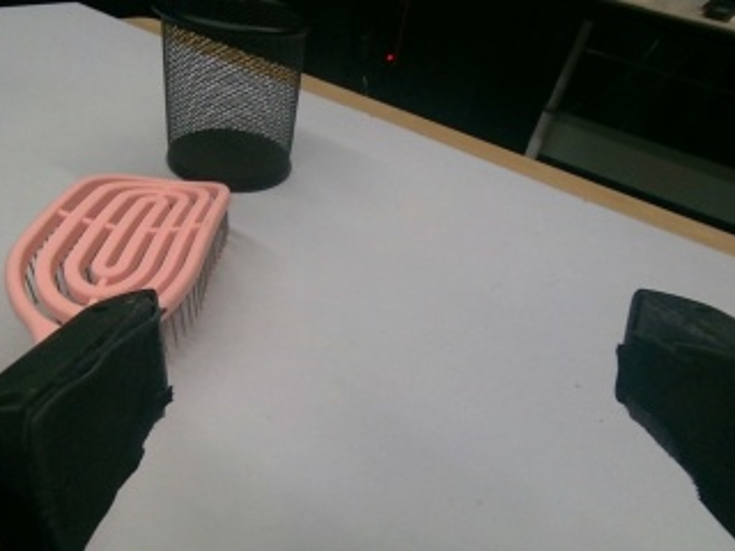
Measured from the camera, point (531, 30) is 156.1 cm away.
Behind the brush seen at (122, 244), at a greater camera distance, sits the cup seen at (233, 95), by 7.5 cm.
Of point (159, 182) and point (563, 136), the one nearer the lens is point (159, 182).
From the lens, point (396, 90) is about 193.5 cm away.
Of point (368, 272) and point (150, 301), the one in front from the camera's view is point (150, 301).
The depth at point (506, 42) is 161.5 cm.
